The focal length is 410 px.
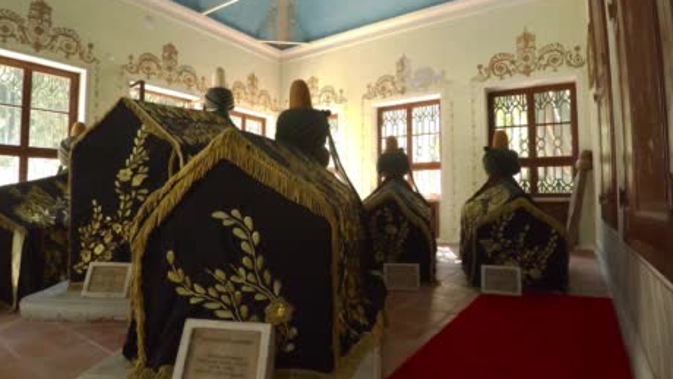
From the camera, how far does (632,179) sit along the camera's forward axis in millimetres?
1727

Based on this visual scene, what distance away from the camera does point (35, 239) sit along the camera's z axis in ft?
8.61

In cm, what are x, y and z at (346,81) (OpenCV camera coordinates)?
(17, -225, 866)

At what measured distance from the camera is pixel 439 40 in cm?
765

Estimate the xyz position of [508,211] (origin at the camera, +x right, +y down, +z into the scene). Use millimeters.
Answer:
(1272, 163, 3229)

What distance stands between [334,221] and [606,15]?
2.53 metres

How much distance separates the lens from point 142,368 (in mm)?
1293

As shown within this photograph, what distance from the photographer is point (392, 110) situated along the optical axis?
8.28 meters

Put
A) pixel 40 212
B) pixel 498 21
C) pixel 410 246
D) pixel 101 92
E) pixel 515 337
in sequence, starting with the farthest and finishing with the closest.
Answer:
pixel 498 21, pixel 101 92, pixel 410 246, pixel 40 212, pixel 515 337

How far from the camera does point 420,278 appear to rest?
3557 millimetres

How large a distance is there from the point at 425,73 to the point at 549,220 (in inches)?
202

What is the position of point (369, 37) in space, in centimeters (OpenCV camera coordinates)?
(63, -305, 837)

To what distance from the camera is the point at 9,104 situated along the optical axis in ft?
17.0

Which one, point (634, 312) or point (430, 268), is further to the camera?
point (430, 268)

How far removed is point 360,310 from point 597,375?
995 mm

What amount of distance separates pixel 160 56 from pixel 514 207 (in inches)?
243

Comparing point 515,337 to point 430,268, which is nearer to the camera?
point 515,337

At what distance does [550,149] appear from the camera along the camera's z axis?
6.88 metres

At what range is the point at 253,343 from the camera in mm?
1261

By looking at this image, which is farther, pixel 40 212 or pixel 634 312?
pixel 40 212

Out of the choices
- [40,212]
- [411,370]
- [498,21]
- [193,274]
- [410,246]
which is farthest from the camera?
[498,21]

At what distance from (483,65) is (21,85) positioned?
7078 mm

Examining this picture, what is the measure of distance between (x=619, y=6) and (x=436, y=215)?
593 cm
